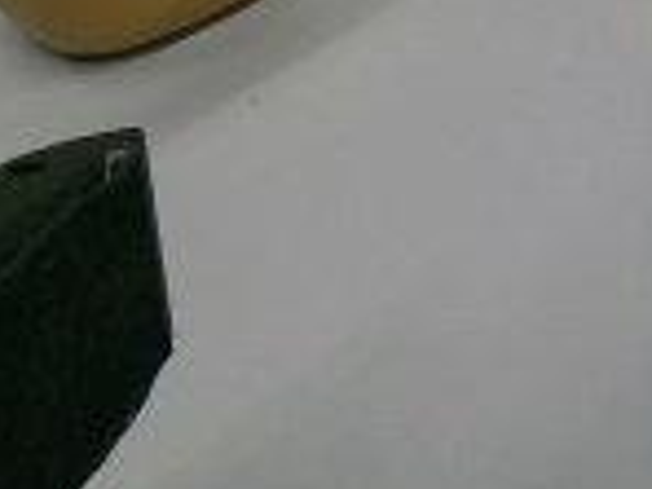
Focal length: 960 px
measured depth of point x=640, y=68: 21 centimeters
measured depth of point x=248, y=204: 21 centimeters
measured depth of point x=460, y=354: 17 centimeters
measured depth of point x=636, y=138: 19 centimeters
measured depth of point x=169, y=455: 17 centimeters
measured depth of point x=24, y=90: 25 centimeters
